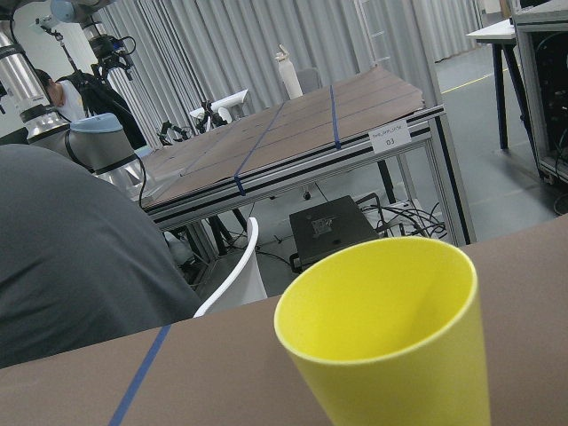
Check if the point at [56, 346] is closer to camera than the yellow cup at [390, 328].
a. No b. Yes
a
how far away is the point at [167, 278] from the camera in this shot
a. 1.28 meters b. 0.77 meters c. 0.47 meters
b
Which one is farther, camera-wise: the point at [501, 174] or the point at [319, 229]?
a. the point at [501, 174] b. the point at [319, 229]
a
